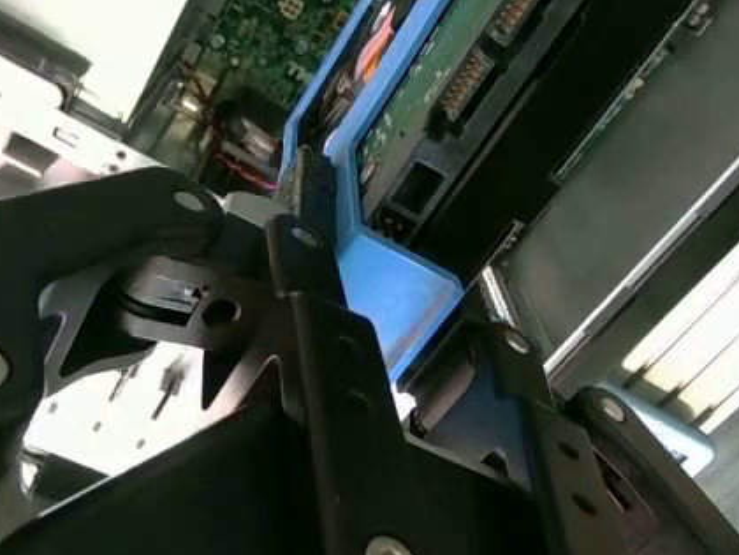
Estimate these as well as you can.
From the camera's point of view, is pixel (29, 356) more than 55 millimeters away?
yes
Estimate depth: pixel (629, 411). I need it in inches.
5.0 inches
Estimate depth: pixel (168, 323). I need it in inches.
4.4 inches
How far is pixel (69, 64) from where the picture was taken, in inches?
10.8 inches
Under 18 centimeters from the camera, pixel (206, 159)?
no
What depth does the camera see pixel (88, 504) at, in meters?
0.065 meters
